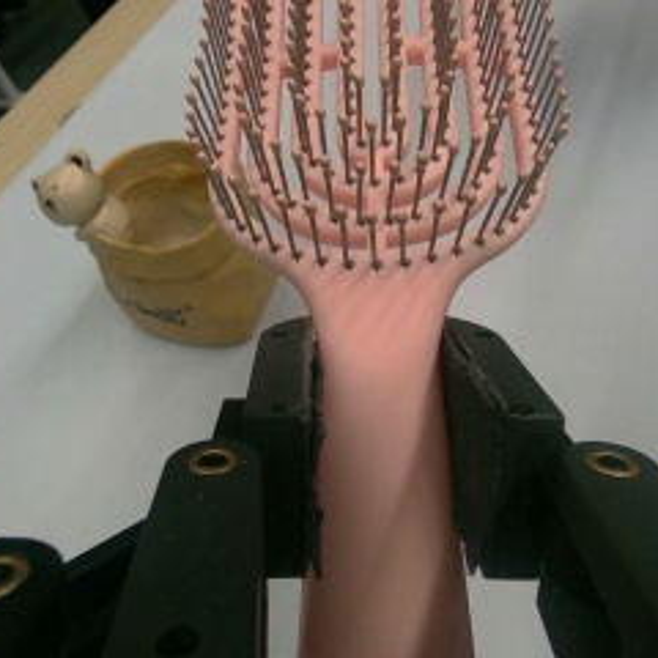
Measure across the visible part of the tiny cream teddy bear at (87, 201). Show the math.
Real span ≈ 2.4 cm
Edge pixels: (57, 223), (106, 188)
Span in pixels = √((106 − 57)² + (223 − 188)²) = 60 px
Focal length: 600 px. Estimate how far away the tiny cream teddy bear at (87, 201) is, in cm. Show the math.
Depth = focal length × real span / span in pixels = 600 × 2.4 / 60 = 24.0 cm
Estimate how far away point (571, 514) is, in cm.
6.6
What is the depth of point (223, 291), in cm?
27.0
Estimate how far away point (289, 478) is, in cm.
7.7
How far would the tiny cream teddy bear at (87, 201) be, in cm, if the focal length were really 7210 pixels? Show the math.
Depth = focal length × real span / span in pixels = 7210 × 2.4 / 60 = 288.4 cm
